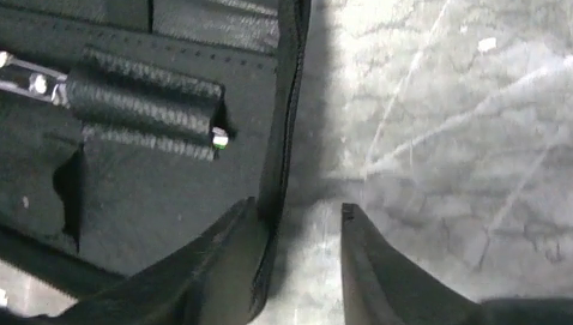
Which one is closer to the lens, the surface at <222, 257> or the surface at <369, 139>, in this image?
surface at <222, 257>
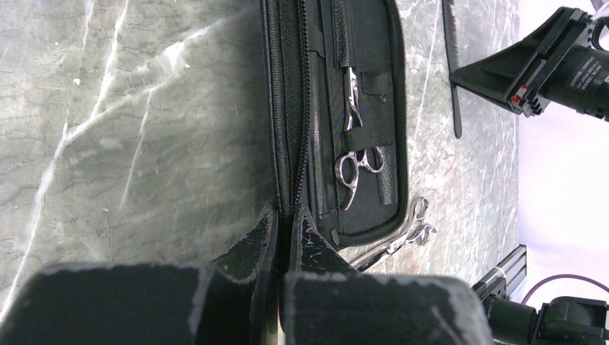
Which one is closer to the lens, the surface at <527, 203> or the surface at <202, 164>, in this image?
surface at <202, 164>
